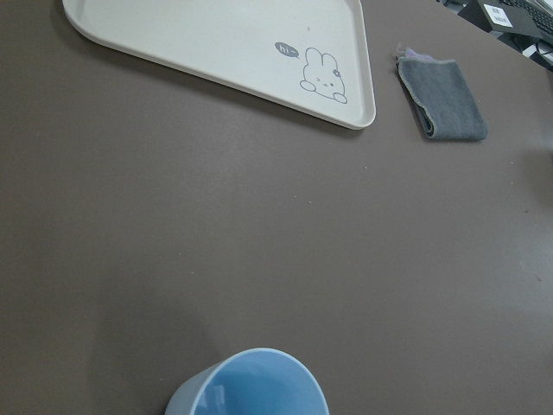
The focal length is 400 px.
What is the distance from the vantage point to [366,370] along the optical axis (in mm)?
328

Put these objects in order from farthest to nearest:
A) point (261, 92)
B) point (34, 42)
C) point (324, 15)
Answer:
point (324, 15)
point (261, 92)
point (34, 42)

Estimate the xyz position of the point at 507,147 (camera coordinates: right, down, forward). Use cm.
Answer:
(33.2, -9.0, 57.8)

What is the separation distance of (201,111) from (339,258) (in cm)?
17.5

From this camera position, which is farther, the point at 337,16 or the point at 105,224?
the point at 337,16

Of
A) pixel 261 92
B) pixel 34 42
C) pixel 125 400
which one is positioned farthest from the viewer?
pixel 261 92

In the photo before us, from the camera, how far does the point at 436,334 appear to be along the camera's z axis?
380 mm

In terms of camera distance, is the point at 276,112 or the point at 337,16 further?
the point at 337,16

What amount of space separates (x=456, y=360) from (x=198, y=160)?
301mm

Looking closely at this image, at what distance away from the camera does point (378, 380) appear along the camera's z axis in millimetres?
330

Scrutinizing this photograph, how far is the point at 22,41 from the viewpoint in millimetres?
288

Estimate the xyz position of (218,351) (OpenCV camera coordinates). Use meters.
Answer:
(-0.040, 0.097, 0.276)

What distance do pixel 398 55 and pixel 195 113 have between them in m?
0.31

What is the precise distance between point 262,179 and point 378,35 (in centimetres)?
29.8

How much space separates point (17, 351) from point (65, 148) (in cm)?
13.2

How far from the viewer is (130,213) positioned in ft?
0.92

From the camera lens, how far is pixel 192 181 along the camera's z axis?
1.028ft

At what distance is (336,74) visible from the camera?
44.4 cm

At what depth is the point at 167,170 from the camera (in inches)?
12.06

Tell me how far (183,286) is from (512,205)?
45.3cm

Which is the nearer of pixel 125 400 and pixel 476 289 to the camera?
pixel 125 400

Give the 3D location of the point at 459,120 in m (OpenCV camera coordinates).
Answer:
(0.237, -0.116, 0.522)

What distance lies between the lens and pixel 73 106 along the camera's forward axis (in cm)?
28.9
